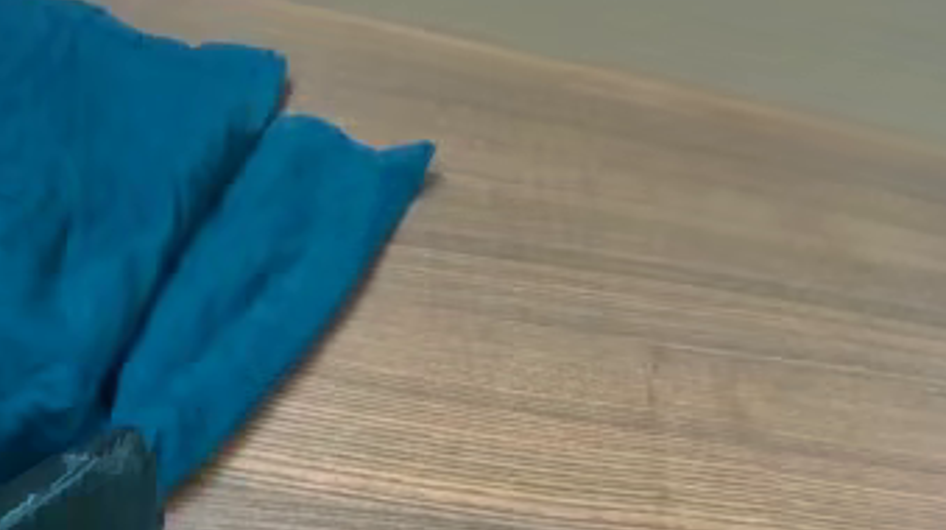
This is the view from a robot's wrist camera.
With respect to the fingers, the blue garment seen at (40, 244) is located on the left.
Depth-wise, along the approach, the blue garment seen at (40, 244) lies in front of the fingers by 19.3 cm.
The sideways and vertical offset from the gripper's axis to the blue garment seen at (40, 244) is 19.4 cm to the left and 9.2 cm down.
